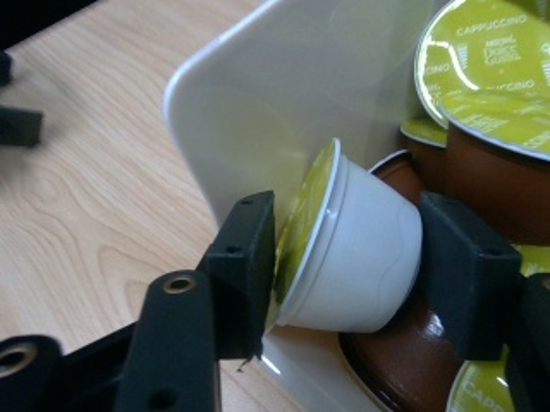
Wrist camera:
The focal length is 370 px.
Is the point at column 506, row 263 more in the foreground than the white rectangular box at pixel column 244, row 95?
yes

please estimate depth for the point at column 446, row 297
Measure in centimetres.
7 centimetres

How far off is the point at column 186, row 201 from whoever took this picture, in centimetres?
20 centimetres

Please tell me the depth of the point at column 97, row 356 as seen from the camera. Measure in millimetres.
64 millimetres

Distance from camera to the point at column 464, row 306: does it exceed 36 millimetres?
yes

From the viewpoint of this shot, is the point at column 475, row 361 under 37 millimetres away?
no

